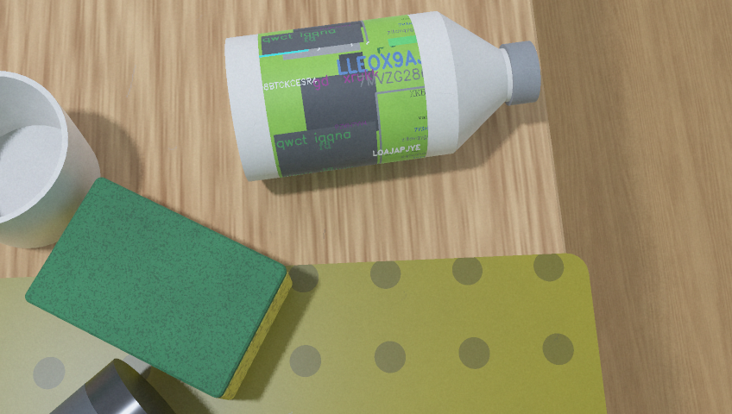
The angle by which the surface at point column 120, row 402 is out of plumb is 79°.
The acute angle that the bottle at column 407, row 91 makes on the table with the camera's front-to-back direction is 80°.
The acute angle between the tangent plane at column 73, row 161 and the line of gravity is 3°.
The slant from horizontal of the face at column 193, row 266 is 0°.
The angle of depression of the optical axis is 74°.
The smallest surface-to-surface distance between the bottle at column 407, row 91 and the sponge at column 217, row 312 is 2.9 cm.
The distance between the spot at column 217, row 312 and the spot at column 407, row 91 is 12.9 cm.
